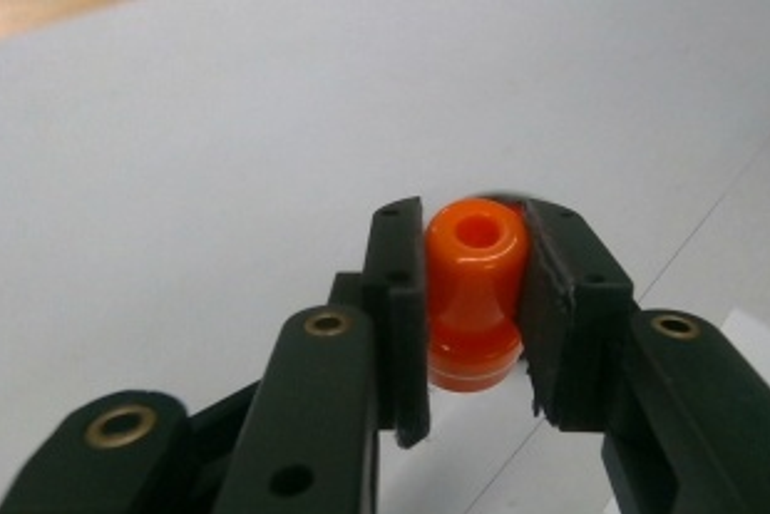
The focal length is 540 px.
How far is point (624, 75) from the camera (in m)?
0.298
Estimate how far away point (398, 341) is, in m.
0.083
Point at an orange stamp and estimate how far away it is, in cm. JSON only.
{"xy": [475, 291], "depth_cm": 10.4}
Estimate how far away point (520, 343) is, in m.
0.116
